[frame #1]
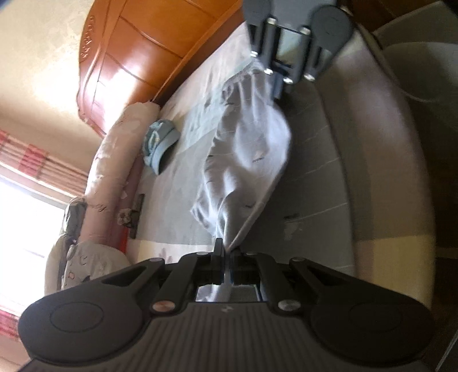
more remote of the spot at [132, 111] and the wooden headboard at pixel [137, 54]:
spot at [132, 111]
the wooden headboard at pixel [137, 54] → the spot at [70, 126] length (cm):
147.4
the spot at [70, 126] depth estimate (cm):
167.5
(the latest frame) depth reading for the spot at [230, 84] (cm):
37.2
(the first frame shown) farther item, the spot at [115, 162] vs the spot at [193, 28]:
spot at [115, 162]
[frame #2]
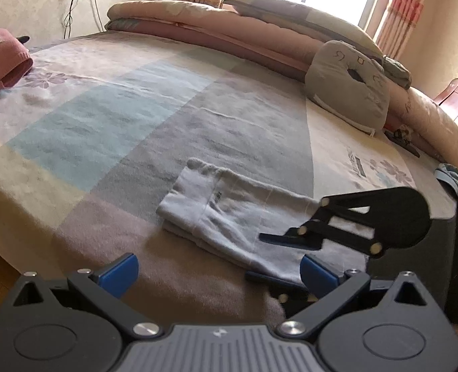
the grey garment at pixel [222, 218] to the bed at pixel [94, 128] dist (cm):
22.0
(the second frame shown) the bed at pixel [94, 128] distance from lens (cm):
30.3
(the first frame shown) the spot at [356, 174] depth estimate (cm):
16.9
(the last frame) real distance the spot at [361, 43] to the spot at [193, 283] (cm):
105.1
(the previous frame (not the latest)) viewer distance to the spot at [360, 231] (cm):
15.0
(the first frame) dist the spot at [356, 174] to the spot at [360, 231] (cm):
5.3
